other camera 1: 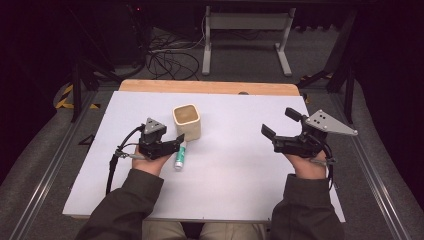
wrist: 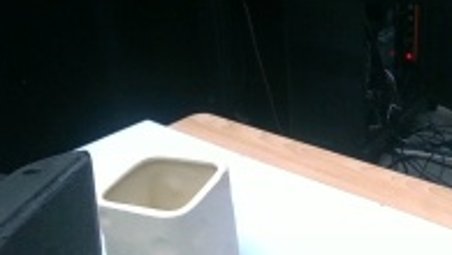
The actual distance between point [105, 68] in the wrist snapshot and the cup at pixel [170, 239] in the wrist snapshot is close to 1275 mm.
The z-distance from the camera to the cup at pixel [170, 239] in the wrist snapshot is 341 mm.
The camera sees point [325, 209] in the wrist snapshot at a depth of 514 mm.
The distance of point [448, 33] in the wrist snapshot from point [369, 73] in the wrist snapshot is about 410 mm.
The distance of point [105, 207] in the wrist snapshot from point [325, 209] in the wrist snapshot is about 247 mm.
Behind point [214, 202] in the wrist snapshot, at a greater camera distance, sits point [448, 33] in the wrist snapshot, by 1678 mm.
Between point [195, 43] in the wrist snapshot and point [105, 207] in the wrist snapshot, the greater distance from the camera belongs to point [195, 43] in the wrist snapshot.
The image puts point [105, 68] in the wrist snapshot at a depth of 1550 mm.
